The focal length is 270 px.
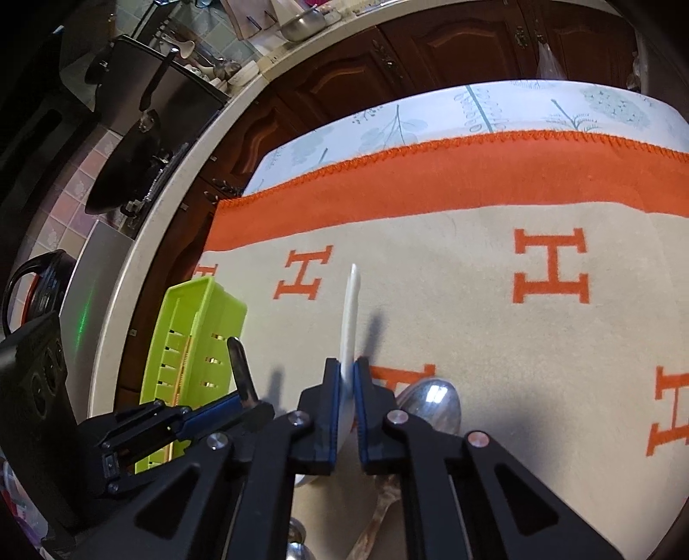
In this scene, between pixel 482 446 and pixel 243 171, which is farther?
pixel 243 171

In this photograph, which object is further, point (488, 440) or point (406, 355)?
point (406, 355)

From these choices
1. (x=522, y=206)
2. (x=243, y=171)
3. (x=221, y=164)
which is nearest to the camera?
(x=522, y=206)

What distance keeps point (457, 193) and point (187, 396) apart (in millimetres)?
247

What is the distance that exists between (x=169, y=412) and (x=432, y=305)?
0.567 ft

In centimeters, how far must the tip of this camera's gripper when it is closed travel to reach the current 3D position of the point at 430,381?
4.3

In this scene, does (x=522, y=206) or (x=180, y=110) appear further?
(x=180, y=110)

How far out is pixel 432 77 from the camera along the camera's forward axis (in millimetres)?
477

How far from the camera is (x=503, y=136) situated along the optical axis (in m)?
0.15

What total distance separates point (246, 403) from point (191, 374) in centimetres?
6.6

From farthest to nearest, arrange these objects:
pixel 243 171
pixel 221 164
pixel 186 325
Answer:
pixel 243 171 → pixel 221 164 → pixel 186 325

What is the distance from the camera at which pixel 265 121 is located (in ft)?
1.85

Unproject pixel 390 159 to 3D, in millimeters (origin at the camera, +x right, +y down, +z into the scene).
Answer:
(39, -120, 205)

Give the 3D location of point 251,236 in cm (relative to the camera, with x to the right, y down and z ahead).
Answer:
(-10.5, -6.8, 27.7)

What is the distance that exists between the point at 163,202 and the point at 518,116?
19.90 inches

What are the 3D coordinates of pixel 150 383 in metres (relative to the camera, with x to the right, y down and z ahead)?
(-0.217, 0.097, 0.224)

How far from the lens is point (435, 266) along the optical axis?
0.484 feet

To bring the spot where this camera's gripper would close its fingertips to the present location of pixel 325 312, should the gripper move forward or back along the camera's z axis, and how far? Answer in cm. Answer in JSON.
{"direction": "forward", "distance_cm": 4.9}

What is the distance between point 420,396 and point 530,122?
0.776 ft

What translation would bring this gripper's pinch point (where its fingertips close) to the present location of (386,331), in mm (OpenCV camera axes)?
(22, -17, 20)

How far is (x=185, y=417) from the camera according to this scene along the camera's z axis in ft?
0.41

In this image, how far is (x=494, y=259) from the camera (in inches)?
5.08

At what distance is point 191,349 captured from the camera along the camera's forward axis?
0.571ft

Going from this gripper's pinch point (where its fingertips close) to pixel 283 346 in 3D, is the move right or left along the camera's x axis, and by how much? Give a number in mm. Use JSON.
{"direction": "left", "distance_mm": 47}

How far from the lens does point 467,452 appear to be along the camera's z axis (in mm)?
62

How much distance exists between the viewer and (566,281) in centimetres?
10.1

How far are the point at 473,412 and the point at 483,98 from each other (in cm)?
28.6
